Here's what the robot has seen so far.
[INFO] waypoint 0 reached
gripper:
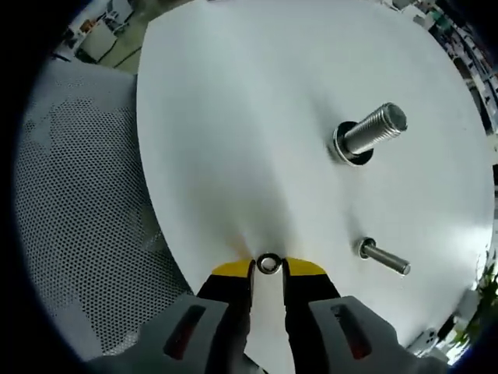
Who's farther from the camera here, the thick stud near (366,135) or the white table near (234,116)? white table
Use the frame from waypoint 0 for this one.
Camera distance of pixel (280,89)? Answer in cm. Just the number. 12.9
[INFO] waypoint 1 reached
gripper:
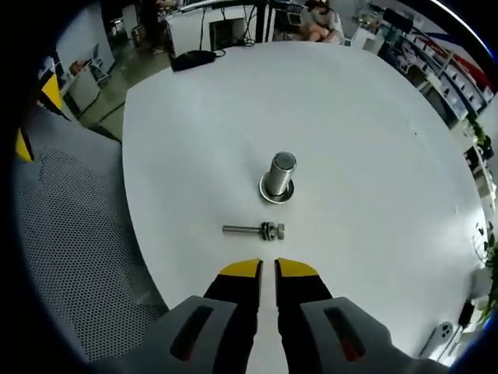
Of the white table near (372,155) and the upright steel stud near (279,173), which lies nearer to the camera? upright steel stud
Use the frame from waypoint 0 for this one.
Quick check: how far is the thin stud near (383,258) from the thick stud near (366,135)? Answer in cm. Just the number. 8.5
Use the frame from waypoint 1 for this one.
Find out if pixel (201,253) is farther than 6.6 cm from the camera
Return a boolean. true
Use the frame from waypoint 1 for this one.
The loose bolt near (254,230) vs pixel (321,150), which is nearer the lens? loose bolt near (254,230)
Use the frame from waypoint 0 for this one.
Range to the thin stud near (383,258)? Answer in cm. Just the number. 8.6
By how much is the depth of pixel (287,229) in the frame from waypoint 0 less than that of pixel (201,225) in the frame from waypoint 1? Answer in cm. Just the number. 4.2
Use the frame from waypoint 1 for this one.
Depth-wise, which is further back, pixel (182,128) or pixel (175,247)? pixel (182,128)
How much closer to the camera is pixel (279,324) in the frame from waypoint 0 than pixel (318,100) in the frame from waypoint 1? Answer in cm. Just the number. 13.4
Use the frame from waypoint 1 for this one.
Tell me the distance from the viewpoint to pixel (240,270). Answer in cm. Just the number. 8.8
